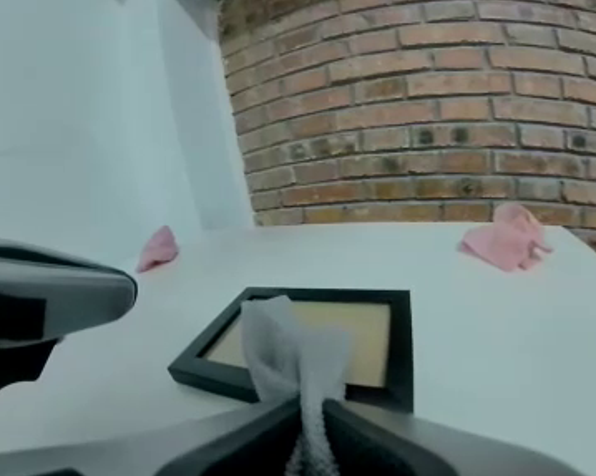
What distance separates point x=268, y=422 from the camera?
It's roughly 7.3 centimeters from the lens.
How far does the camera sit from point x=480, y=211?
Estimated at 51.1 centimeters.
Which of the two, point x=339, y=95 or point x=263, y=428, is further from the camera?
Point x=339, y=95, by depth.
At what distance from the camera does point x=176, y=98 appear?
Roughly 55.9 centimeters from the viewpoint.
